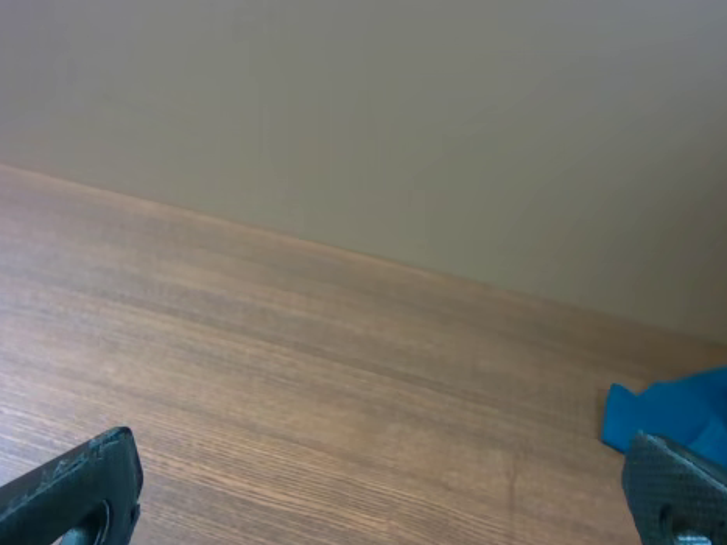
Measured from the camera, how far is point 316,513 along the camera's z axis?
29.8cm

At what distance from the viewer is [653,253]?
56.4 centimetres

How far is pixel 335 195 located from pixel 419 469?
0.362 metres

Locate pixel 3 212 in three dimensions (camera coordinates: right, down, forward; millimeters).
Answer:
(-392, -66, 573)

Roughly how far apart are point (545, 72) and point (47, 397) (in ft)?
1.691

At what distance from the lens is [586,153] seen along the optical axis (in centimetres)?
53.2

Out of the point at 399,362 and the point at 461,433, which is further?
the point at 399,362

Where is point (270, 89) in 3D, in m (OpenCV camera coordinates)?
(-0.104, -0.206, 0.573)

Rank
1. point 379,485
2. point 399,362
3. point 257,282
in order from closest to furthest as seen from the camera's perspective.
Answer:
1. point 379,485
2. point 399,362
3. point 257,282

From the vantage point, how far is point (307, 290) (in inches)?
21.02

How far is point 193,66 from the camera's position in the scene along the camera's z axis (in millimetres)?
578

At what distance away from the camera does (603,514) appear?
329mm

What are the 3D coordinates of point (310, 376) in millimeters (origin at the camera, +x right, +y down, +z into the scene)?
(-42, 84, 411)

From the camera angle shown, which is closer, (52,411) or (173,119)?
(52,411)

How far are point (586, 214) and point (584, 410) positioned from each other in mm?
238

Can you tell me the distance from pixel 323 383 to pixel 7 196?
1.539 feet

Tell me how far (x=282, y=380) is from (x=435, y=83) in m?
0.345

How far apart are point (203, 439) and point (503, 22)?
462 millimetres

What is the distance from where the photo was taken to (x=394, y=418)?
1.251ft

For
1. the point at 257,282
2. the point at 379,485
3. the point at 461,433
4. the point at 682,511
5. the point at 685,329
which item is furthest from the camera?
the point at 685,329

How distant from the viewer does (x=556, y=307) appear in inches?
23.46

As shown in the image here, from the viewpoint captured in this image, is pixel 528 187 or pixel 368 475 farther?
pixel 528 187

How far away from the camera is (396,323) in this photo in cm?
50.6
